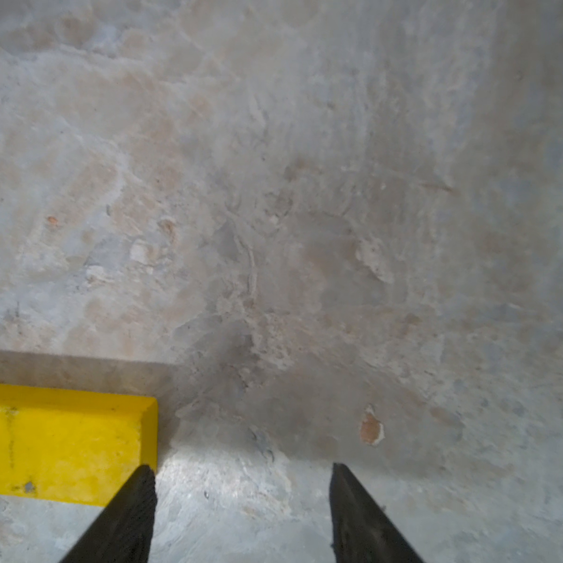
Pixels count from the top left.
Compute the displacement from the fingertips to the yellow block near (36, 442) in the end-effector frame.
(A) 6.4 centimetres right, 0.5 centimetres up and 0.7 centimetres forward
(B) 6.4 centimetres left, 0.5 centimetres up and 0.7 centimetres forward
(B) 6.4 centimetres left, 0.5 centimetres up and 0.7 centimetres forward
